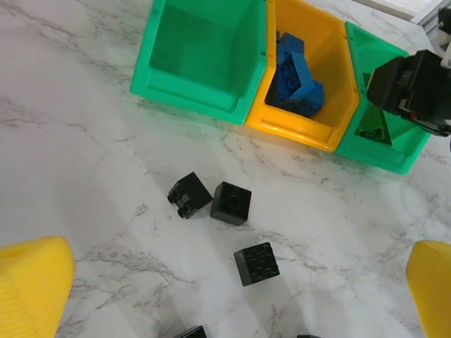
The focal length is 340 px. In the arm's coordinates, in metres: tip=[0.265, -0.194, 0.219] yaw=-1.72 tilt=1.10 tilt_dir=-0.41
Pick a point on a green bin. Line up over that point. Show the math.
Green bin: at (200, 64)
Where the gripper would land: (118, 309)
Error right in the picture ~ 0.045 m
Error up in the picture ~ 0.272 m
Picture right, in the arm's axes = (cos(yaw), sin(yaw)) = (cos(-1.72), sin(-1.72)) = (-0.149, -0.989)
Picture up, in the arm's axes = (-sin(yaw), cos(yaw)) = (0.989, -0.149)
Move = error right * picture right + error up * picture up = 0.045 * (-0.149, -0.989) + 0.272 * (0.989, -0.149) = (0.262, -0.085) m
Target = tip + move = (0.265, -0.194) + (0.262, -0.085) = (0.527, -0.279) m
Length of the move = sqrt(0.262**2 + (-0.085)**2) = 0.275 m
Lined up already (within 0.02 m)? 0.275 >= 0.02, so no
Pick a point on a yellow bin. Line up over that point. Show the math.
Yellow bin: at (291, 16)
Where the gripper would land: (118, 309)
Error right in the picture ~ 0.143 m
Error up in the picture ~ 0.350 m
Picture right, in the arm's axes = (cos(yaw), sin(yaw)) = (cos(-1.72), sin(-1.72)) = (-0.149, -0.989)
Picture up, in the arm's axes = (-sin(yaw), cos(yaw)) = (0.989, -0.149)
Move = error right * picture right + error up * picture up = 0.143 * (-0.149, -0.989) + 0.350 * (0.989, -0.149) = (0.325, -0.194) m
Target = tip + move = (0.265, -0.194) + (0.325, -0.194) = (0.590, -0.388) m
Length of the move = sqrt(0.325**2 + (-0.194)**2) = 0.378 m
Lined up already (within 0.02 m)? 0.378 >= 0.02, so no
